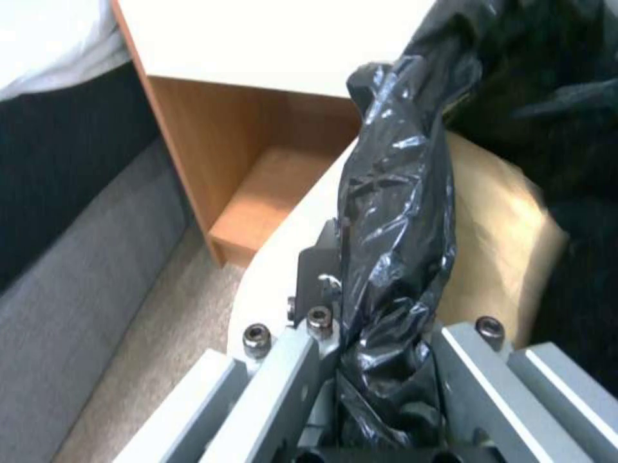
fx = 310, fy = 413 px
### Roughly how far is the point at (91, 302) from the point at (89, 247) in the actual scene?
6.2 cm

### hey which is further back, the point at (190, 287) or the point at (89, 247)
the point at (190, 287)

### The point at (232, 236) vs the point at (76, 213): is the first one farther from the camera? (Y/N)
Y

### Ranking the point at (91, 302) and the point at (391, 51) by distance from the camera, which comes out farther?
the point at (91, 302)

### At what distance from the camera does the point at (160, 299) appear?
54.9 cm

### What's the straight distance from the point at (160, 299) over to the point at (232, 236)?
16.6 cm

